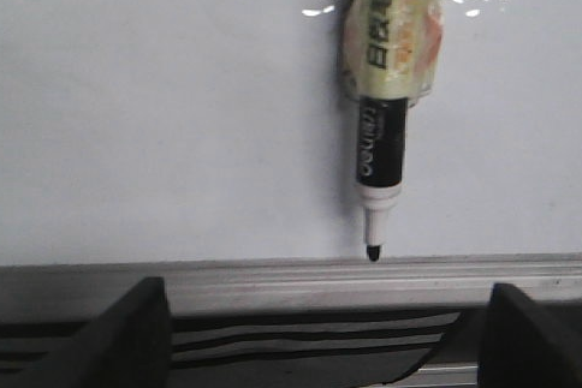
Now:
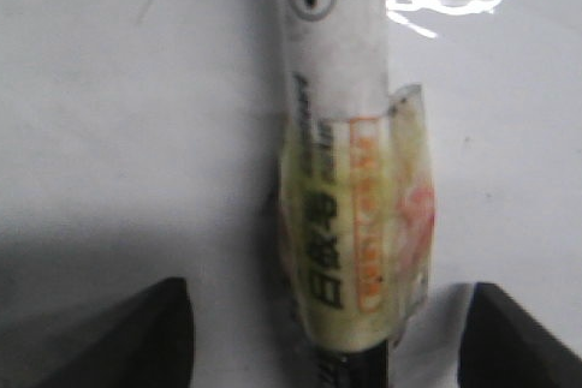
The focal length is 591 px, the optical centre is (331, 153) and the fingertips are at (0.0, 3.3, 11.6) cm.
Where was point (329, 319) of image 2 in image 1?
[377, 76]
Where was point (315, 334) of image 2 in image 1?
[366, 89]
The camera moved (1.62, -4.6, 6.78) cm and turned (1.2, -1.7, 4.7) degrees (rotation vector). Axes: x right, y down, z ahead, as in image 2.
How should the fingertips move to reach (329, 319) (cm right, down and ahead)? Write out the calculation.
Same point in image 1: (377, 76)
Lens distortion: small
With the camera's turn undone = (377, 76) rotated by (-1.2, 1.7, -4.7) degrees = (389, 84)
Shift in y = 84 − 319 = -235 px
Pixels from centre = 84 − 153 = -69 px
Depth = (focal length × move down − pixels from centre × move ahead) ÷ shift = (591 × (-4.6) − (-69) × 6.78) ÷ (-235) = (-2718.6 − (-467.82)) ÷ (-235) = -2250.78 ÷ (-235) = 9.6 cm
Right of the camera = (x − centre x) × depth ÷ focal length = (329 − 331) × 9.6 ÷ 591 = 0.0 cm
Down from the camera = (y − centre y) × depth ÷ focal length = (319 − 153) × 9.6 ÷ 591 = 2.7 cm
Offset = (right, down, depth) − fingertips = (0.0, 2.7, 9.6) − (0.0, 3.3, 11.6) = (0.0, -0.6, -2.0) cm
If I closed now, would that point be between the fingertips? maybe
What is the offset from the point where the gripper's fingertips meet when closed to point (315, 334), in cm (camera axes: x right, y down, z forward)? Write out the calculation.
Same point in image 1: (366, 89)
Lens distortion: small
With the camera's turn undone = (366, 89) rotated by (-1.2, 1.7, -4.7) degrees = (379, 98)
Shift in y = 98 − 334 = -236 px
Pixels from centre = 98 − 153 = -55 px
Depth = (focal length × move down − pixels from centre × move ahead) ÷ shift = (591 × (-4.6) − (-55) × 6.78) ÷ (-236) = (-2718.6 − (-372.9)) ÷ (-236) = -2345.7 ÷ (-236) = 9.9 cm
Right of the camera = (x − centre x) × depth ÷ focal length = (315 − 331) × 9.9 ÷ 591 = -0.3 cm
Down from the camera = (y − centre y) × depth ÷ focal length = (334 − 153) × 9.9 ÷ 591 = 3.0 cm
Offset = (right, down, depth) − fingertips = (-0.3, 3.0, 9.9) − (0.0, 3.3, 11.6) = (-0.3, -0.3, -1.7) cm
If I closed now, would that point be between the fingertips? yes
